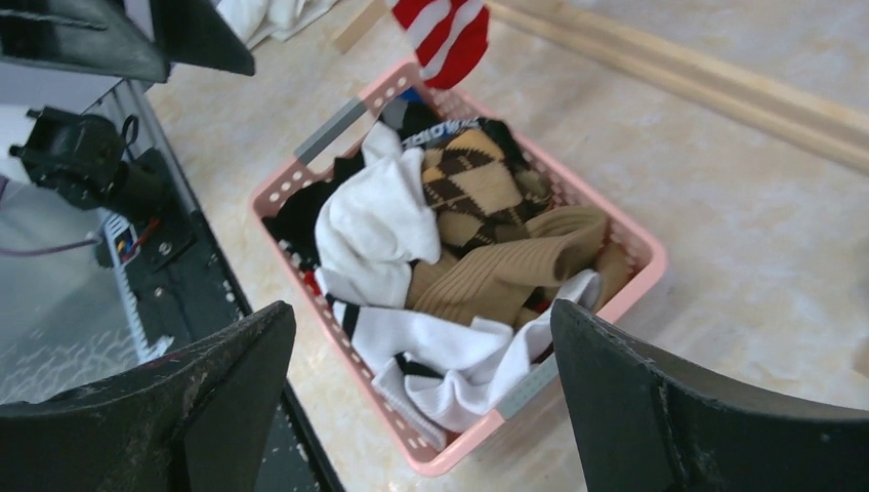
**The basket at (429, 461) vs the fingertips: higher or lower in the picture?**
lower

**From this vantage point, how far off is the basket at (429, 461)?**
284 millimeters

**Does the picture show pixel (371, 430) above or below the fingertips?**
below

